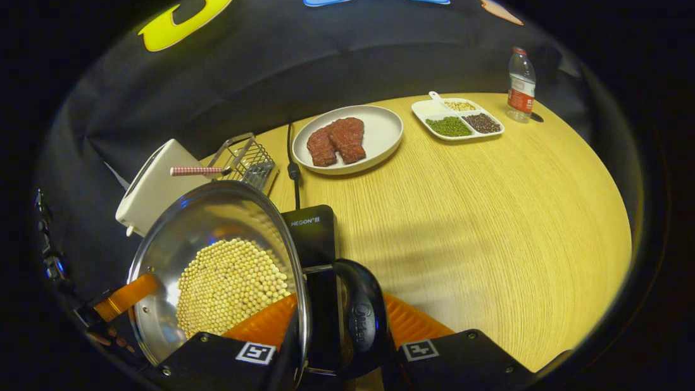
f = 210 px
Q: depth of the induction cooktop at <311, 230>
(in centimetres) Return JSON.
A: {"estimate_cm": 19.5}
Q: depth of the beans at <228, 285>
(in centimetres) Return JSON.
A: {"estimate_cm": 16.4}
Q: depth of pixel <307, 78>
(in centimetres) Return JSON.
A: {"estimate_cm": 39.9}
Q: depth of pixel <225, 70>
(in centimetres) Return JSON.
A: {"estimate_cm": 32.6}
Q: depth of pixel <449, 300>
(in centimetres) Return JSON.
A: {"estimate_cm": 16.4}
